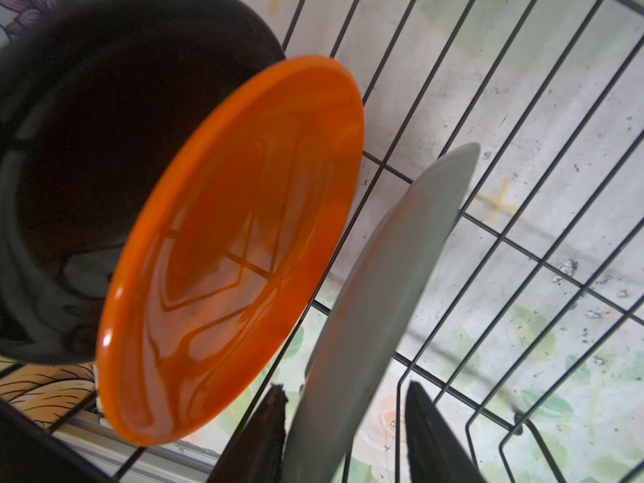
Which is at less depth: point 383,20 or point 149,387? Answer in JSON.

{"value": "point 149,387"}

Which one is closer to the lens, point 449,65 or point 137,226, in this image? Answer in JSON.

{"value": "point 137,226"}

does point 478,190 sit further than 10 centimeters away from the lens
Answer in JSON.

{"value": true}

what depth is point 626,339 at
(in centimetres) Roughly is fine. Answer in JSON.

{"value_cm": 18}

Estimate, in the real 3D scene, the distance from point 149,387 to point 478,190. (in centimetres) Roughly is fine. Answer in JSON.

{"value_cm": 18}

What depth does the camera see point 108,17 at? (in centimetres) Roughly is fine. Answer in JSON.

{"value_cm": 8}

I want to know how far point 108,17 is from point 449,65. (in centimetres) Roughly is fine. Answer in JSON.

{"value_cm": 16}

